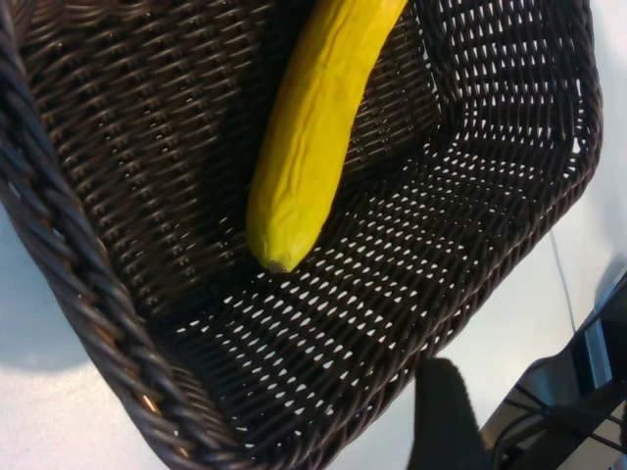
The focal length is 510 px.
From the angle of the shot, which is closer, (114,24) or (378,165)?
(114,24)

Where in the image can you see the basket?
[98, 323]

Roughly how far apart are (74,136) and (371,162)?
0.379 feet

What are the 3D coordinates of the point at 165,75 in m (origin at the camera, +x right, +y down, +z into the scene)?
(-0.047, -0.045, 0.155)

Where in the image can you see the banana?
(305, 137)

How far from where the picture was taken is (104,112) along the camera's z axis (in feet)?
0.474

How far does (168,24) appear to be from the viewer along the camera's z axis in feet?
0.501

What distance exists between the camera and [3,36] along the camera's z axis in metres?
0.083

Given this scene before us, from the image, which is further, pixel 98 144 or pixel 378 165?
pixel 378 165

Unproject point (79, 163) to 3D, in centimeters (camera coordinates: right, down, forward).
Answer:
(-6.7, -1.6, 14.2)

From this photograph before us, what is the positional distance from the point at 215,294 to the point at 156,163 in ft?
0.165

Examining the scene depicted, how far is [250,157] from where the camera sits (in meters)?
0.179

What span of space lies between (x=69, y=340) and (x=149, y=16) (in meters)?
0.102

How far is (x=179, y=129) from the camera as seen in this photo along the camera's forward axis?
16.1 centimetres

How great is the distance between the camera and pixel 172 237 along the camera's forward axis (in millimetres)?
165

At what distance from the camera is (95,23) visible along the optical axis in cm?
14.1

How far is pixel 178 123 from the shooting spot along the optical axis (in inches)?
6.32
